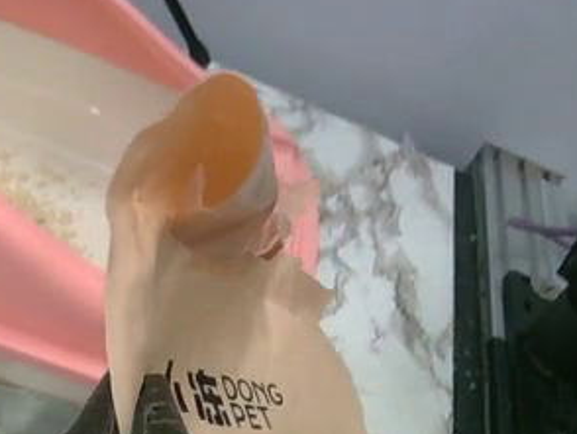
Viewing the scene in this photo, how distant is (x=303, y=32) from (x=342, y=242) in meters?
0.277

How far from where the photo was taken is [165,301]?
158 mm

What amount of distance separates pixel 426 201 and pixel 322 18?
0.715ft

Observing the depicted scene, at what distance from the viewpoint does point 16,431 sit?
36.8cm

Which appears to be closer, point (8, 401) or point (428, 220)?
point (8, 401)

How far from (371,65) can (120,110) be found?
1.138 feet

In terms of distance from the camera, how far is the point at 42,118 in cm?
56.5

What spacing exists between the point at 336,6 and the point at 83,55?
0.336m

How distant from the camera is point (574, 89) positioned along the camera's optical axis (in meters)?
0.822

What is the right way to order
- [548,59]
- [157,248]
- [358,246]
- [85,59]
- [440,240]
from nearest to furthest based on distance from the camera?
[157,248], [85,59], [358,246], [440,240], [548,59]

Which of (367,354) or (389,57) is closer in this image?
(367,354)

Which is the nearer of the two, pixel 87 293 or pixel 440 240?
pixel 87 293

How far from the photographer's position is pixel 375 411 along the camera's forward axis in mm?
508

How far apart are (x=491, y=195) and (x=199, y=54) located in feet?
1.045

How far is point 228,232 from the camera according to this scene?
0.549 ft

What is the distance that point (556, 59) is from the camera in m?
0.808

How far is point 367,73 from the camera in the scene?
2.745ft

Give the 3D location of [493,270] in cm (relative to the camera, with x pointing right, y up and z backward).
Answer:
(17.3, -4.7, -69.1)

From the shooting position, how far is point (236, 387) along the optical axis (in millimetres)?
182

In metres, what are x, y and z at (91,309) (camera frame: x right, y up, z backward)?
(-0.088, -0.041, -0.332)

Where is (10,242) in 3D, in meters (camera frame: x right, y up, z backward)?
(-0.119, -0.010, -0.317)

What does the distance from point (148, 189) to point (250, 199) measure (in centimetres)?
2.1

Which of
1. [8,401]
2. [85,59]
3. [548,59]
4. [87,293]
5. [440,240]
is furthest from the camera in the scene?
[548,59]
